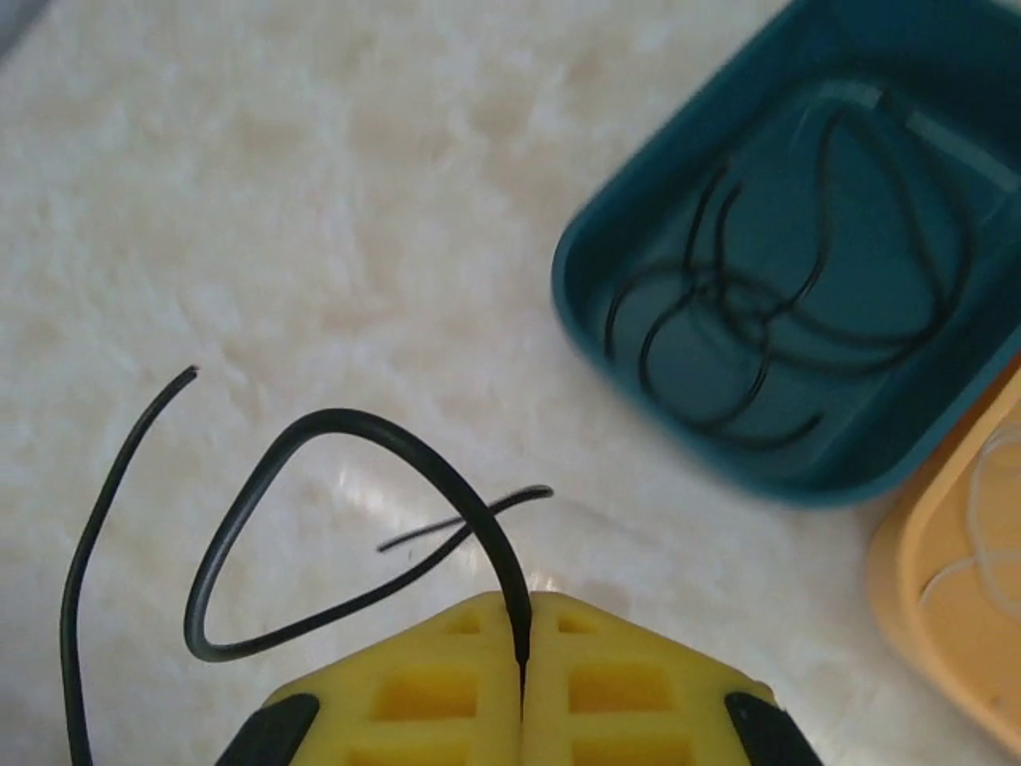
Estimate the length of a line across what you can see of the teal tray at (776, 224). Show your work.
Real size ≈ 16.7 cm
Opposite edges: (702, 89), (997, 374)
Size in pixels = √((997 − 702)² + (374 − 89)²) = 410 px
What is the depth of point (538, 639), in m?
0.075
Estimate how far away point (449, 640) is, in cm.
7.5
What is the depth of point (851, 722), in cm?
26.2
